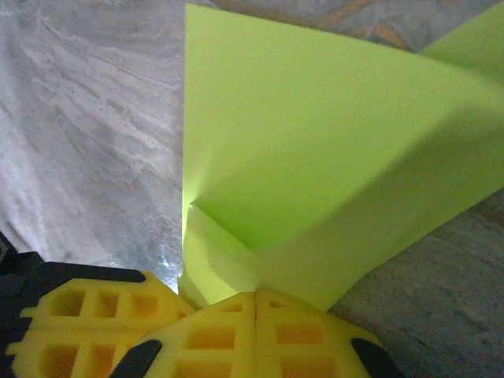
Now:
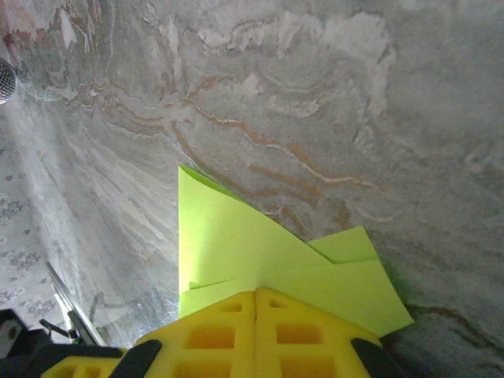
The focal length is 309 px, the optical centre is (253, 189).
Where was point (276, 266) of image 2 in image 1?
[347, 133]
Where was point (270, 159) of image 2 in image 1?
out of view
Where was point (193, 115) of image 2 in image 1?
out of view
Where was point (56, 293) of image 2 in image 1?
hidden
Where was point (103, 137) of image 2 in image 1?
[71, 21]
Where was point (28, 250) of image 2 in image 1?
out of view
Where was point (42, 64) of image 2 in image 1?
out of view
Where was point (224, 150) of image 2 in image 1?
out of view
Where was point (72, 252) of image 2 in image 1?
[34, 201]
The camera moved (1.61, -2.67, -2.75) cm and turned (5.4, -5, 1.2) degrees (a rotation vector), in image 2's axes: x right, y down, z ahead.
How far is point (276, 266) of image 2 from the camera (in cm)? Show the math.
Match in image 1: (347, 133)
Lens distortion: small
Without the rotation = (347, 133) rotated by (-5.4, 5, -1.2) degrees = (375, 159)
Disparity in y = 159 - 266 = -107 px
Pixels from centre = 159 - 189 = -30 px
Depth = (focal length * move down - pixels from centre * move ahead) / disparity = (309 * (-2.67) - (-30) * (-2.75)) / (-107) = (-825.03 - 82.5) / (-107) = -907.53 / (-107) = 8.5 cm
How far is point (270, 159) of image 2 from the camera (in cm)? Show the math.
Match in image 1: out of view, so can't triangulate
Estimated depth ~ 7.6 cm
